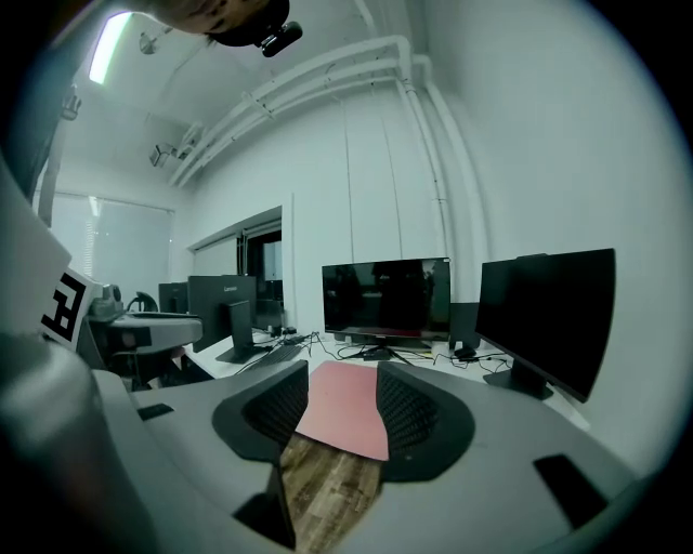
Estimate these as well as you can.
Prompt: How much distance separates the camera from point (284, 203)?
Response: Approx. 1206 mm.

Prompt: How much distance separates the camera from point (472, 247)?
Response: Approx. 742 mm.

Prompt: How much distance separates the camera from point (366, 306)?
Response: Approx. 773 mm.

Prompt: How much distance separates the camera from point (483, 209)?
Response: Approx. 698 mm.

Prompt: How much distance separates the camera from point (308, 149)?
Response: Approx. 1150 mm.

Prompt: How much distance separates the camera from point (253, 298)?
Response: Approx. 1002 mm.

